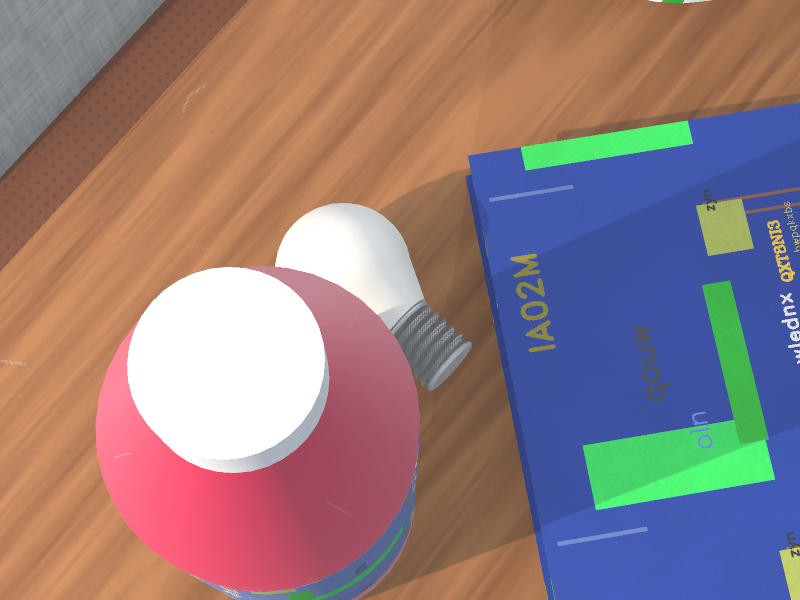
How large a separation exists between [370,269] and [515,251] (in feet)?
0.14

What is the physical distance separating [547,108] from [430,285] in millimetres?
62

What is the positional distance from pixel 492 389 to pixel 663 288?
0.05 m

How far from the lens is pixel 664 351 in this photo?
0.35 meters

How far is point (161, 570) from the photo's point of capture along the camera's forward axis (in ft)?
1.16

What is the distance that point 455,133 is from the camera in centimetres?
38.8

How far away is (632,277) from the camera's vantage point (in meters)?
0.36

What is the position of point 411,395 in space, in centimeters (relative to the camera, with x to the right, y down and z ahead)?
(0.2, 1.8, 25.4)

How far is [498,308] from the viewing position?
1.172 ft

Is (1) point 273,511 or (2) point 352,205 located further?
(2) point 352,205

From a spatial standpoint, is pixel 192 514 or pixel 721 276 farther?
pixel 721 276

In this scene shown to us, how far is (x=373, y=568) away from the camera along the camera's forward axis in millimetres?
304

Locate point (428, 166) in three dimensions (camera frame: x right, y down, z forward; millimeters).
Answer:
(8, -37, 385)

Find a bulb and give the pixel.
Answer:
[377, 279]

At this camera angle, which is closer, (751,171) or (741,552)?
(741,552)

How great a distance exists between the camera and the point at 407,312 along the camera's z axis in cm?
34.7

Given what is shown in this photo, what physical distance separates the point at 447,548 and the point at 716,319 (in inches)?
3.60

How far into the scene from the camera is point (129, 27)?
1.08 m
